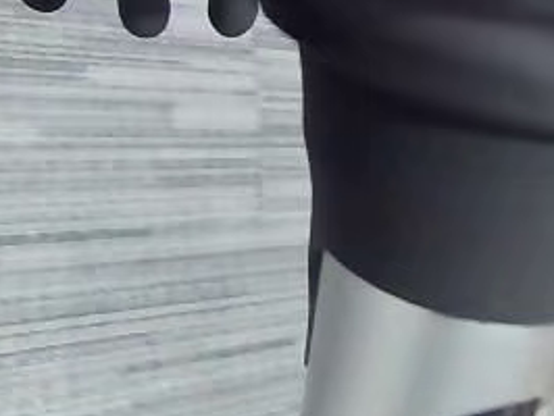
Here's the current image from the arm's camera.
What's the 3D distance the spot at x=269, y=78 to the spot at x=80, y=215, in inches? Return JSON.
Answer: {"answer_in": 9.9}
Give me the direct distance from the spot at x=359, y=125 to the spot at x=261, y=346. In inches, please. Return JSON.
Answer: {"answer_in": 25.0}
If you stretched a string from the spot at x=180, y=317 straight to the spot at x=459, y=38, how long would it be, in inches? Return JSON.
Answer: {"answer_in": 23.7}
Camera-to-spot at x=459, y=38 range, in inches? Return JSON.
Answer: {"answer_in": 2.2}
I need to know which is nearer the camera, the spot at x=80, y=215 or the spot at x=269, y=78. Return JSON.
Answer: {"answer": "spot at x=80, y=215"}
